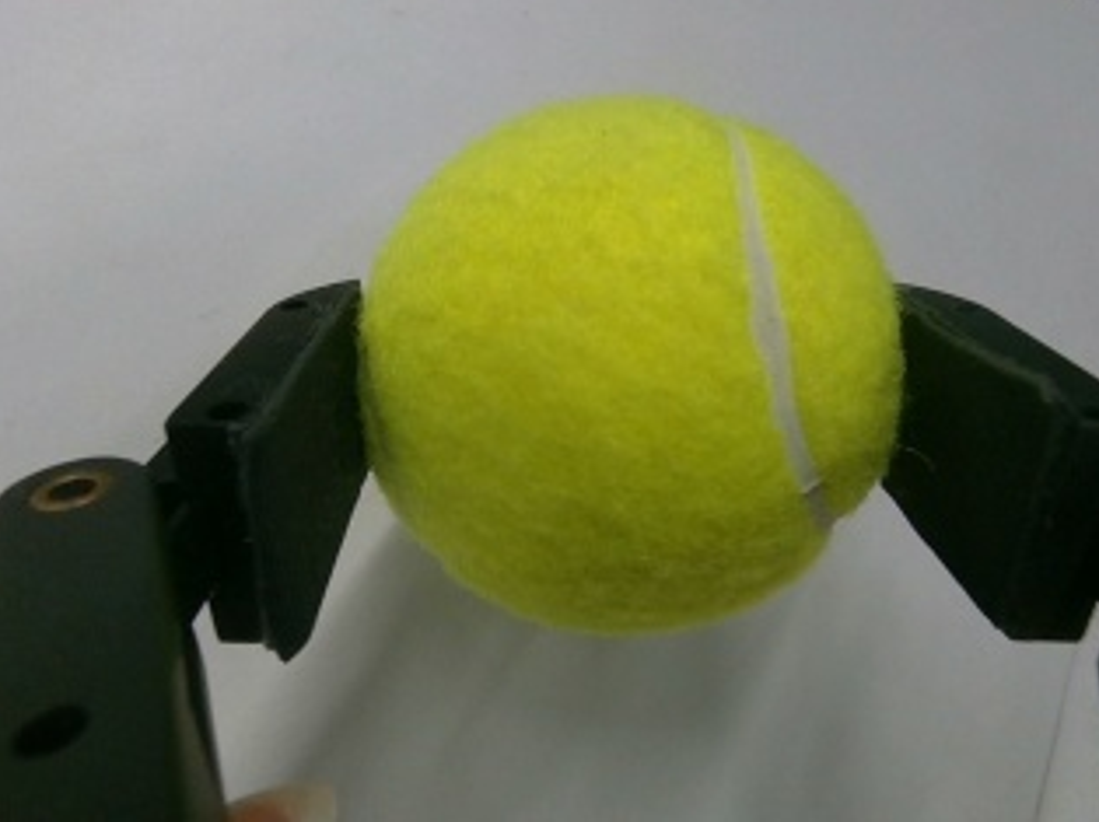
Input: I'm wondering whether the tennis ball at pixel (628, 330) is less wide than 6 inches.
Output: Yes.
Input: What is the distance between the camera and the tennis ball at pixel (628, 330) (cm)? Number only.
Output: 7.9
